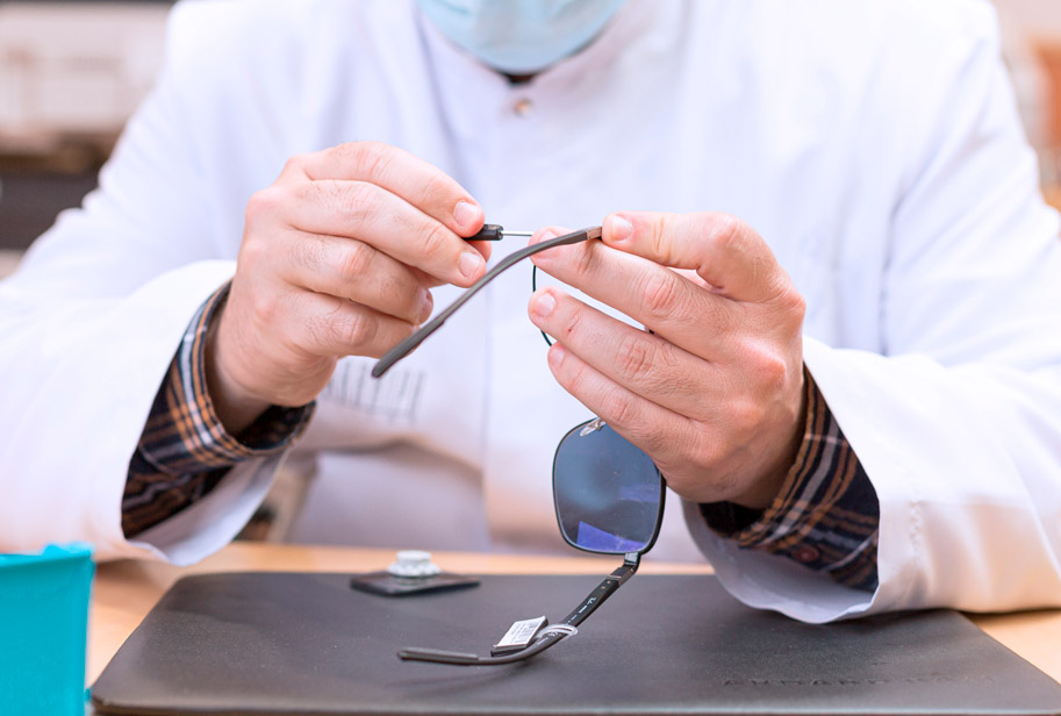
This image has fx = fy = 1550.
- width across the blue tinted lens: 2.3 in
- width across the eyeglasses at (581, 499): 5.4 in
- the small metal tool or the plaid shirt cuff at (194, 435) nearer camera: The small metal tool
- the plaid shirt cuff at (194, 435) tip-to-tip length: 5.2 in
